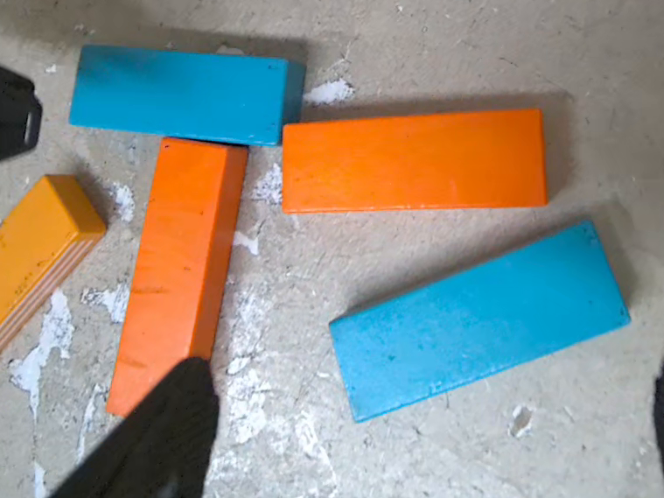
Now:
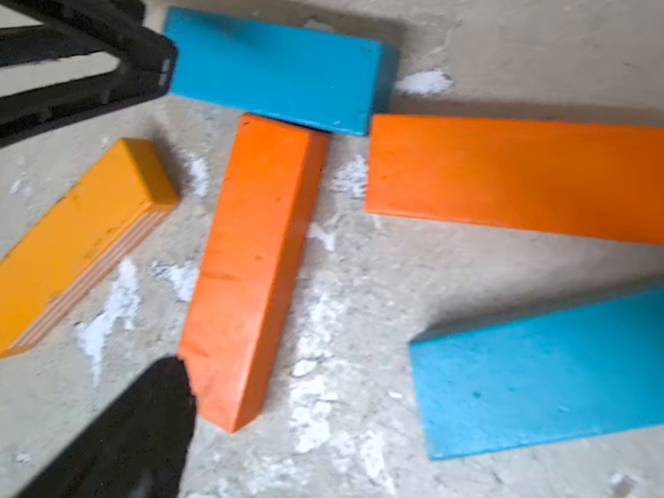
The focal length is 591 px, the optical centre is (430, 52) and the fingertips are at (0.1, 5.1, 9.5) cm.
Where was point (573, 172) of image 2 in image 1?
[460, 154]
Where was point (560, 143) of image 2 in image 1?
[449, 131]
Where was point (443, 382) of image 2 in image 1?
[361, 352]
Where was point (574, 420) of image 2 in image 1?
[474, 365]
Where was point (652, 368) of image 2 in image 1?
[534, 309]
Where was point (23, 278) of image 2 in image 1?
out of view
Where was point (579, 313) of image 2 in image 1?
[472, 273]
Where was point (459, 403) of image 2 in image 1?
[377, 367]
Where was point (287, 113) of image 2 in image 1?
[204, 133]
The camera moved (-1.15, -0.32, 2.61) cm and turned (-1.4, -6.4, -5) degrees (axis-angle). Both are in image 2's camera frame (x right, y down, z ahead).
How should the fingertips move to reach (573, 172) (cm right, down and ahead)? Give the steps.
Same point in image 1: (460, 154)
Lens distortion: small
With the camera's turn undone = (460, 154) rotated by (1.4, 6.4, 5) degrees = (518, 145)
Shift in x = 518 - 573 = -55 px
Pixels from centre = 518 - 430 = 88 px
Depth = (focal length * move right - pixels from centre * move ahead) / shift = (591 * (-1.15) - 88 * 2.61) / (-55) = (-679.65 - 229.68) / (-55) = -909.33 / (-55) = 16.5 cm
Right of the camera ~ 4.0 cm
Down from the camera ~ 3.1 cm
From the fingertips = (right, down, depth) - fingertips = (4.0, 3.1, 16.5) - (0.1, 5.1, 9.5) = (3.9, -2.0, 7.0) cm
Between the fingers? no
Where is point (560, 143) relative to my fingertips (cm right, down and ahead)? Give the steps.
Same point in image 1: (449, 131)
Lens distortion: small
With the camera's turn undone = (449, 131) rotated by (1.4, 6.4, 5) degrees = (509, 121)
Shift in x = 509 - 560 = -51 px
Pixels from centre = 509 - 430 = 79 px
Depth = (focal length * move right - pixels from centre * move ahead) / shift = (591 * (-1.15) - 79 * 2.61) / (-51) = (-679.65 - 206.19) / (-51) = -885.84 / (-51) = 17.4 cm
Right of the camera ~ 3.8 cm
Down from the camera ~ 2.5 cm
From the fingertips = (right, down, depth) - fingertips = (3.8, 2.5, 17.4) - (0.1, 5.1, 9.5) = (3.7, -2.6, 7.9) cm
Between the fingers? no
